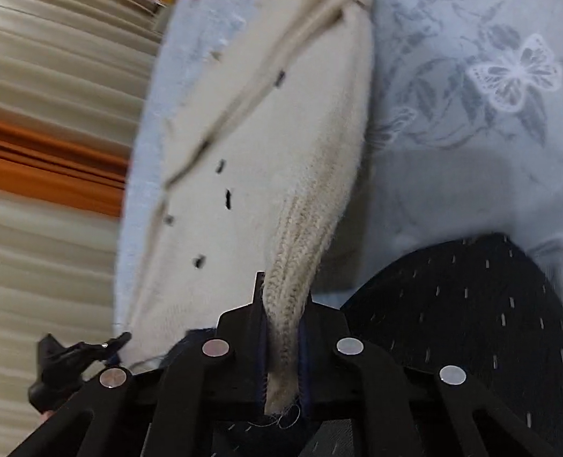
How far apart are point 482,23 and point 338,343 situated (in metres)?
0.27

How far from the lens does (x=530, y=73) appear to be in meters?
0.16

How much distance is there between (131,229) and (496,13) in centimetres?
89.2

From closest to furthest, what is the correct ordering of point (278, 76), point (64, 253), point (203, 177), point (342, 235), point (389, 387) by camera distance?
point (389, 387) → point (342, 235) → point (278, 76) → point (203, 177) → point (64, 253)

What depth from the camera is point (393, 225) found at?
241 millimetres

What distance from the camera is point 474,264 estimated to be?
0.533ft

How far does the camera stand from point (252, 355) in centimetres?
8.1

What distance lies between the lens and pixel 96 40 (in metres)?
1.64

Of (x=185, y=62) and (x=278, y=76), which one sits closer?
(x=278, y=76)

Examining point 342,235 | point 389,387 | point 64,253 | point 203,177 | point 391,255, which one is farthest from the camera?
point 64,253

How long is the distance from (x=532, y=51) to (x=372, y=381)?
242 millimetres

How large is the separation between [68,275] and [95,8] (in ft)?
5.99

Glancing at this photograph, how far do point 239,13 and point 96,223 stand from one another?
4.194 ft

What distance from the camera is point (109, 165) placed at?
1.54 metres

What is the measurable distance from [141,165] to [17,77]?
4.141 ft

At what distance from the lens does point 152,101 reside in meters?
1.01

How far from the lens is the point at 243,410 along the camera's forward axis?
6.8 cm

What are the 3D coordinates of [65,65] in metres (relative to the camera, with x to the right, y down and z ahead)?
(-1.283, -0.929, 1.469)

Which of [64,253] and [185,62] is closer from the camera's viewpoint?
[185,62]

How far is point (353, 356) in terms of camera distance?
76mm

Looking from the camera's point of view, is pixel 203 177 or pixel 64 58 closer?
pixel 203 177

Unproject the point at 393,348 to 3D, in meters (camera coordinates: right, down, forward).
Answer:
(0.059, 0.065, 0.161)

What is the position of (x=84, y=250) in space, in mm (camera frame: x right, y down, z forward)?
(-952, 124, 1406)
